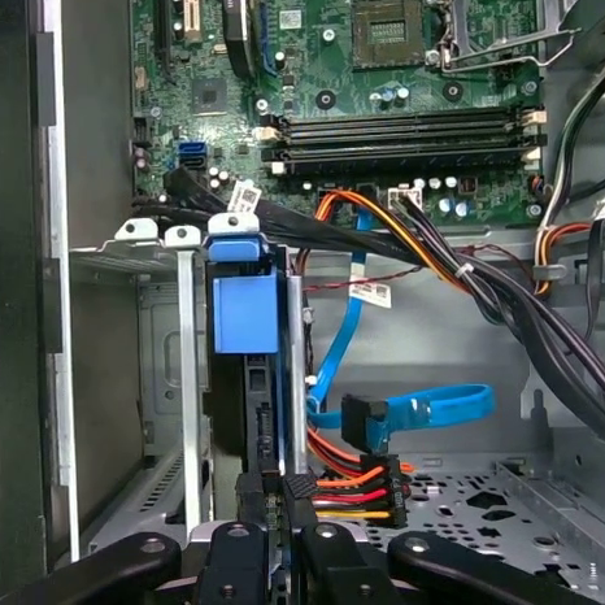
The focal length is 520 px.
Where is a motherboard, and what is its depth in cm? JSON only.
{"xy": [296, 91], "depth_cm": 31.5}
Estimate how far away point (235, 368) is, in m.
0.181
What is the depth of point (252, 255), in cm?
17.4
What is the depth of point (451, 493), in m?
0.284
